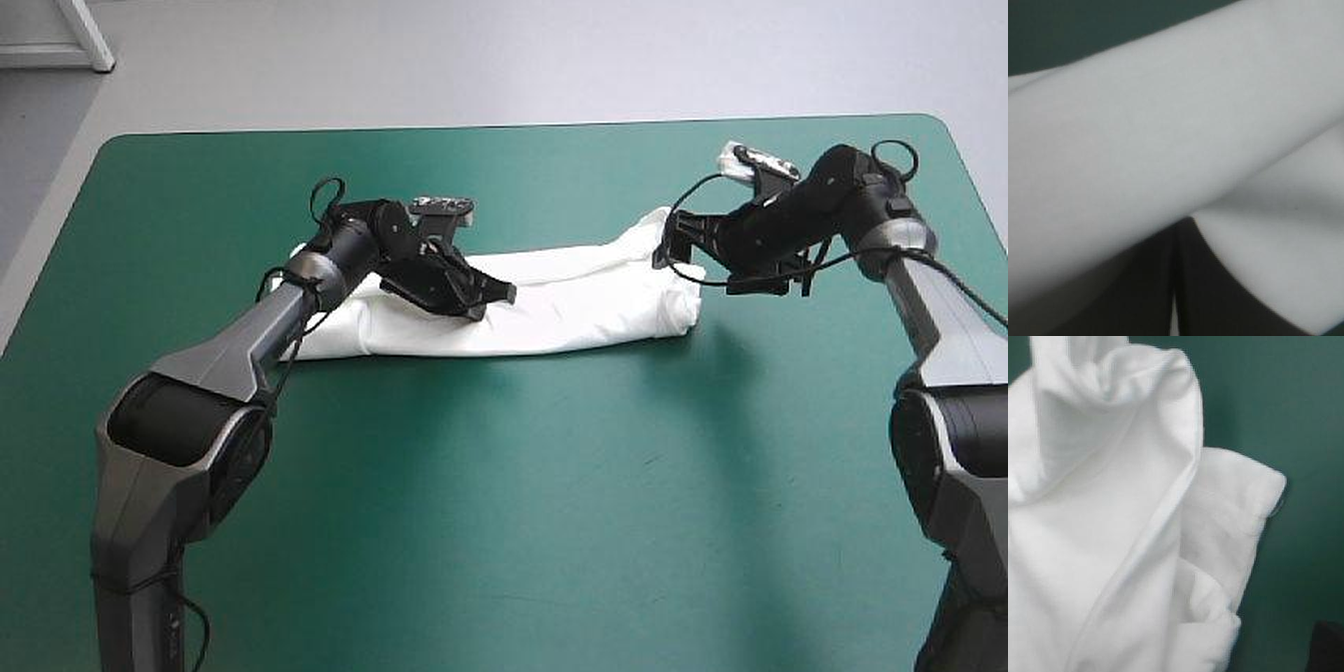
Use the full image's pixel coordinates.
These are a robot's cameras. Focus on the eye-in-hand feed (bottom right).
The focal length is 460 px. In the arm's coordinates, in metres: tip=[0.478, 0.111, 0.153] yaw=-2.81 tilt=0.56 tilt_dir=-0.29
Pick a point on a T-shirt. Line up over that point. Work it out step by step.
T-shirt: pixel (1067, 561)
Where the gripper would land: (1205, 609)
Gap right in the image ≈ -0.047 m
Gap up in the image ≈ 0.016 m
Image right, in the arm's axes = (cos(yaw), sin(yaw)) = (cos(-2.81), sin(-2.81)) = (-0.946, -0.326)
Image up, in the arm's axes = (-sin(yaw), cos(yaw)) = (0.326, -0.946)
Move = gap right × image right + gap up × image up = -0.047 × (-0.946, -0.326) + 0.016 × (0.326, -0.946) = (0.050, 0.000) m
Goal = tip + move = (0.478, 0.111) + (0.050, 0.000) = (0.528, 0.111) m
Distance to move = √(0.050² + 0.000²) = 0.050 m
Lined up to begin with (within 0.02 m)? 0.050 ≥ 0.02, so no
